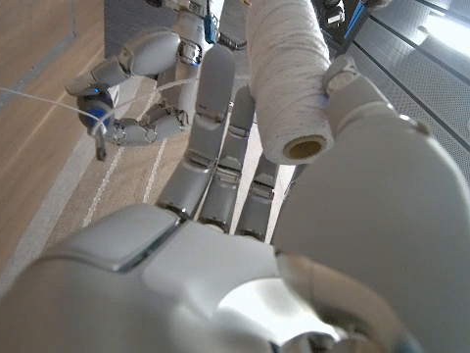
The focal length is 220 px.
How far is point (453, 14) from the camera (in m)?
1.256
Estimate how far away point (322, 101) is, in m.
0.112
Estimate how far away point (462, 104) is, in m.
1.088
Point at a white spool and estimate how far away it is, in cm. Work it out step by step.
Pixel: (288, 50)
Opposite edges: (249, 84), (321, 79)
Apparent size = sqrt((321 - 249)^2 + (84 - 79)^2) = 72 px
True size: about 4.1 cm
Depth = focal length * true size / apparent size = 220 * 4.1 / 72 = 12.5 cm
